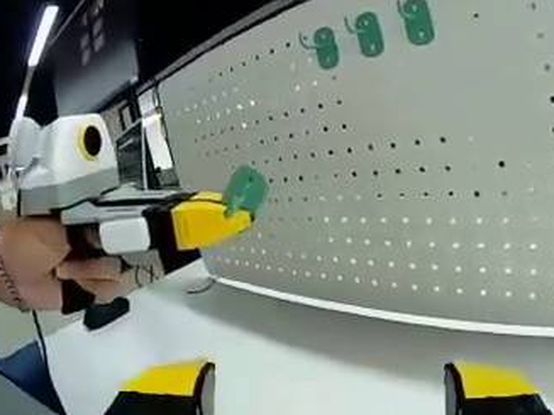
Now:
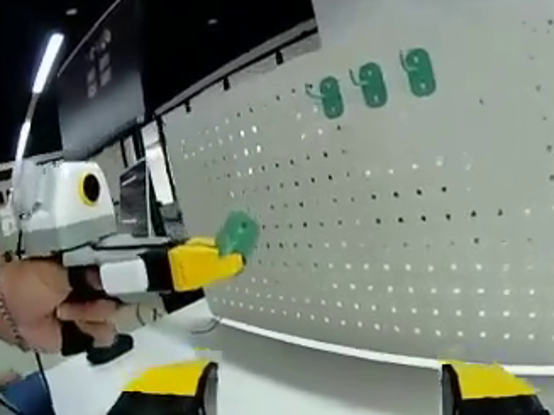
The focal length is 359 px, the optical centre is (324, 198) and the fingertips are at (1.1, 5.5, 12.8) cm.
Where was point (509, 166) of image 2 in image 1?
[510, 117]
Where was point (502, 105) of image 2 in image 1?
[501, 56]
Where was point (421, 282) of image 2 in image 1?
[419, 235]
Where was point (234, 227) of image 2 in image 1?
[241, 182]
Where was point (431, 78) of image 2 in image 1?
[429, 27]
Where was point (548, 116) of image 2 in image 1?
[550, 67]
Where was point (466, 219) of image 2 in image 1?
[466, 171]
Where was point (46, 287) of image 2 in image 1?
[45, 245]
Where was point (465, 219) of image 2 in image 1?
[464, 171]
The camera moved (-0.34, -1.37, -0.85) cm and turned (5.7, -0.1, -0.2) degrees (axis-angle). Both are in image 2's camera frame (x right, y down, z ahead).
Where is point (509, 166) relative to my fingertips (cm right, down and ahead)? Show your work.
In image 1: (510, 117)
Lens distortion: too large to triangulate
Estimated depth ≈ 28.3 cm
Right of the camera ≈ 16.1 cm
Down from the camera ≈ -2.7 cm
Offset = (right, down, depth) - fingertips = (16.1, -2.7, 28.3) - (1.1, 5.5, 12.8) = (15.0, -8.2, 15.5) cm
Would the fingertips close on that exact spot? no
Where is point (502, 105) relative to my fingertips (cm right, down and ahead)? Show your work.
In image 1: (501, 56)
Lens distortion: too large to triangulate
Estimated depth ≈ 27.4 cm
Right of the camera ≈ 15.3 cm
Down from the camera ≈ -7.9 cm
Offset = (right, down, depth) - fingertips = (15.3, -7.9, 27.4) - (1.1, 5.5, 12.8) = (14.2, -13.4, 14.6) cm
Would the fingertips close on that exact spot? no
